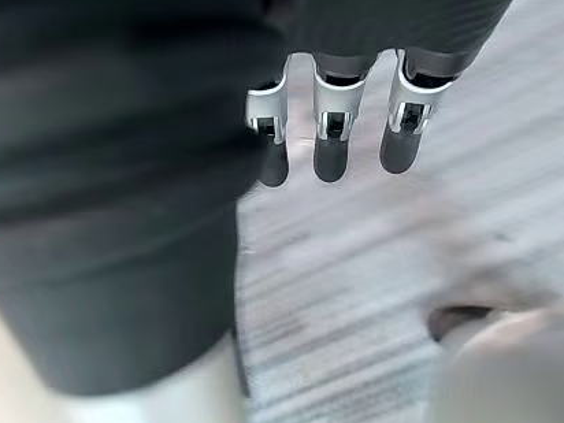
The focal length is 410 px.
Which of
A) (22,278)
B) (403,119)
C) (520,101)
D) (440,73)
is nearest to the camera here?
(22,278)

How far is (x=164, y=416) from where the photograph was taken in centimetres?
6.3

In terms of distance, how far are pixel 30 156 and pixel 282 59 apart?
38mm

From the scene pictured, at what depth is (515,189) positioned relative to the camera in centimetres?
49.6

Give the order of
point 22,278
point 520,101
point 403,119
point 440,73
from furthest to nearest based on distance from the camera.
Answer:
point 520,101 → point 403,119 → point 440,73 → point 22,278

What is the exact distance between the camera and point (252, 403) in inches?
24.04

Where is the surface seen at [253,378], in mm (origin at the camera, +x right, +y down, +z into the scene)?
(-40, 244, 613)

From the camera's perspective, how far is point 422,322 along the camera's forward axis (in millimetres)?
539

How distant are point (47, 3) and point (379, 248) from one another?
0.564m

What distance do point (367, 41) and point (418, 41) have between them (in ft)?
0.039

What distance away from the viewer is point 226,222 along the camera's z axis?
0.063m

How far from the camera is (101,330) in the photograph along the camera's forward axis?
56 mm

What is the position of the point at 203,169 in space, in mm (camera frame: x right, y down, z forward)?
(-10, -6, 55)

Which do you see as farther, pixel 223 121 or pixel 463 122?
pixel 463 122

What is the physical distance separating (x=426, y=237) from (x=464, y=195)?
72mm

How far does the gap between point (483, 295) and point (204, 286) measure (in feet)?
1.671

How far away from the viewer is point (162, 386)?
6.1 centimetres

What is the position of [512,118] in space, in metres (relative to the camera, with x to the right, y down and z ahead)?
(0.289, -0.117, 0.507)

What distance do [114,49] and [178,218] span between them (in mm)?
21

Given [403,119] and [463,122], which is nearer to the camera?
[403,119]

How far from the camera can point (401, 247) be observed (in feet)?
1.700

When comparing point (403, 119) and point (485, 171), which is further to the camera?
point (485, 171)

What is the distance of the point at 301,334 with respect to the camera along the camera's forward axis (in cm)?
60.0
